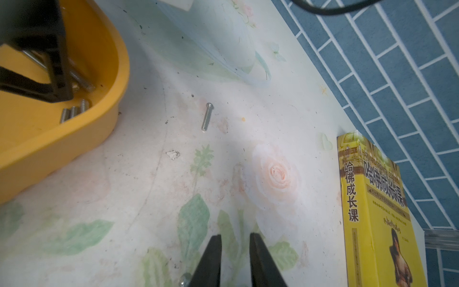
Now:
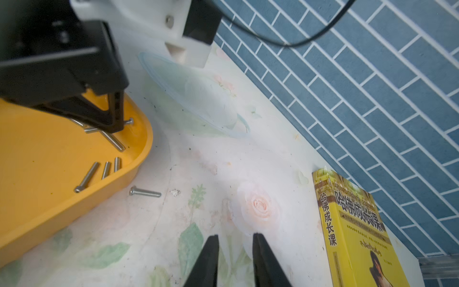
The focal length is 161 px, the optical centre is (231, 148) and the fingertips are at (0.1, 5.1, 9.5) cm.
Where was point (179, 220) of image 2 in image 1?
[179, 191]
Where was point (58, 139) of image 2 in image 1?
out of view
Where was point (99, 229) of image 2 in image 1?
[65, 203]
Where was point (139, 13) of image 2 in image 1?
out of view
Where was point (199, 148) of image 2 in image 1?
[205, 96]
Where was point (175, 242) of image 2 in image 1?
[174, 219]
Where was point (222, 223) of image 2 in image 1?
[233, 194]
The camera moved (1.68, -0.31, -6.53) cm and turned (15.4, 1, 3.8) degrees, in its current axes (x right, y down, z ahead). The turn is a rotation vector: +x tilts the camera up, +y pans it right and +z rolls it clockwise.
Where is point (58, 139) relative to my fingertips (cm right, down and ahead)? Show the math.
Same point in image 1: out of view, so can't triangulate
Depth by eye ≈ 18.6 cm
Right of the camera = (x - centre x) × depth / focal length = (58 - 231) × 18.6 / 161 = -20.0 cm
Down from the camera = (y - centre y) × depth / focal length = (139 - 148) × 18.6 / 161 = -1.0 cm
Offset = (right, down, depth) - fingertips = (-20.0, -1.0, 18.6) - (0.1, 5.1, 9.5) = (-20.1, -6.1, 9.1) cm
Between the fingers? no
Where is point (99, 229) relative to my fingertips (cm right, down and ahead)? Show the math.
Same point in image 1: (65, 203)
Lens distortion: small
Without the rotation = (65, 203) rotated by (-15.4, -1, -3.8) degrees = (38, 273)
Disparity in x = 38 - 99 = -61 px
Pixels from centre = 38 - 231 = -193 px
Depth = (focal length × move right - pixels from centre × move ahead) / disparity = (161 × 1.68 - (-193) × (-6.53)) / (-61) = (270.48 - 1260.29) / (-61) = -989.81 / (-61) = 16.2 cm
Right of the camera ≈ -13.4 cm
Down from the camera ≈ 7.6 cm
Offset = (right, down, depth) - fingertips = (-13.4, 7.6, 16.2) - (0.1, 5.1, 9.5) = (-13.5, 2.5, 6.7) cm
Between the fingers? no
